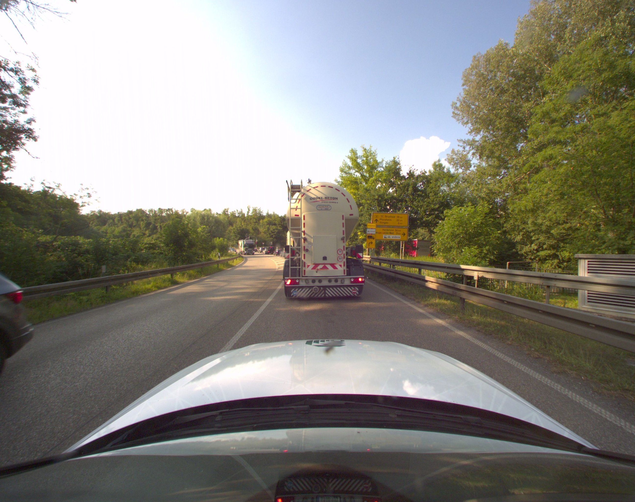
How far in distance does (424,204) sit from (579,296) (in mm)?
18323

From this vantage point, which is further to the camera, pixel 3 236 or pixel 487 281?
pixel 3 236

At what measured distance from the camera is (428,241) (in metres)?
40.8

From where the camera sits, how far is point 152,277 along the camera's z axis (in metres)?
10.00

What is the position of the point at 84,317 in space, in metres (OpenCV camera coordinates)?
(-3.72, 1.04, 3.72)

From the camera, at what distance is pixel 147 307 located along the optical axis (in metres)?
6.58

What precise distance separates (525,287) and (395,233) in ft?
30.9

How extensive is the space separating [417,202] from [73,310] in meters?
25.3

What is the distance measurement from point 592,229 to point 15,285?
582 inches

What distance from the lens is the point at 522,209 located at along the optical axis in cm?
1838

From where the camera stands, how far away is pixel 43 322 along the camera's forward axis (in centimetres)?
322

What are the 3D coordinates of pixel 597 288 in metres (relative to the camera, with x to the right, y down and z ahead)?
(6.07, 0.85, 5.23)

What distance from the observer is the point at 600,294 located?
6.42 meters

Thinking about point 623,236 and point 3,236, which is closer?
point 623,236

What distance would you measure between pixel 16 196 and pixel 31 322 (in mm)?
95210

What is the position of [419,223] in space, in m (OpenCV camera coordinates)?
(9.44, -2.46, 23.12)

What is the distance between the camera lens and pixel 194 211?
4762cm

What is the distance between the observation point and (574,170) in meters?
8.91

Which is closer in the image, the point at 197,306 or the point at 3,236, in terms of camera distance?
the point at 197,306

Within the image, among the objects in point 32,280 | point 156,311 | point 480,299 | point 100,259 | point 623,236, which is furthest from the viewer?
point 100,259

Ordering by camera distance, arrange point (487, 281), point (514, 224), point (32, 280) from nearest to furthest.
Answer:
point (32, 280)
point (487, 281)
point (514, 224)

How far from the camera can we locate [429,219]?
74.7 feet

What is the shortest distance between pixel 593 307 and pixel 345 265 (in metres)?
6.84
